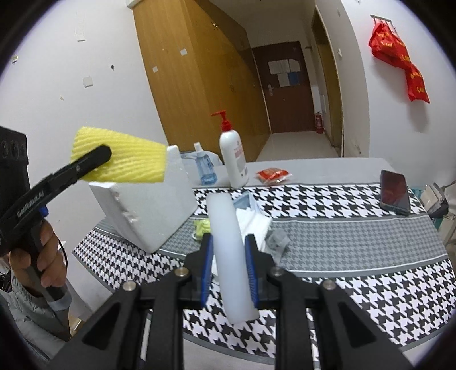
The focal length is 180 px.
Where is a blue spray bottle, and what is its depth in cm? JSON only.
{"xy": [208, 176], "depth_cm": 50.9}
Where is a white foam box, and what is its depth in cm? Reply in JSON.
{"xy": [146, 213], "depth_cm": 29.4}
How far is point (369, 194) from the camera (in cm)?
29.1
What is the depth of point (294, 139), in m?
3.064
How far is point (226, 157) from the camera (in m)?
0.416
